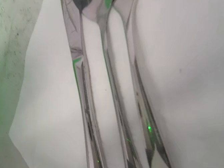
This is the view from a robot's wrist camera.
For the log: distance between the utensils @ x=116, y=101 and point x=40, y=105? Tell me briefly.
Looks like 0.082 metres.
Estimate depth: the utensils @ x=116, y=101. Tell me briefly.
0.142 metres, roughly.
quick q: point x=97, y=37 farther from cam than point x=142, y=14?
Yes.
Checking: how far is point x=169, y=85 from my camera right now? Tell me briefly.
0.123 metres.
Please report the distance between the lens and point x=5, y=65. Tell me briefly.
Roughly 0.233 metres from the viewpoint.
